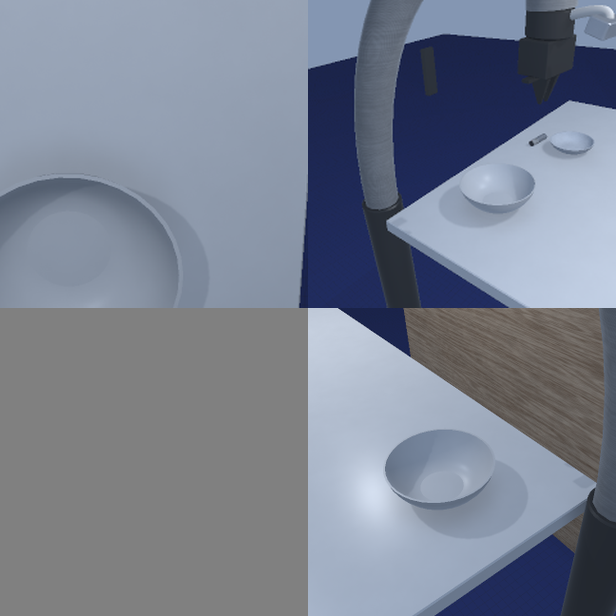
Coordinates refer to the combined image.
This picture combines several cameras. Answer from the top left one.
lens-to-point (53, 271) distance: 0.418 m
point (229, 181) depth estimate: 0.419 m
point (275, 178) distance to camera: 0.423 m
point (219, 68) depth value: 0.390 m
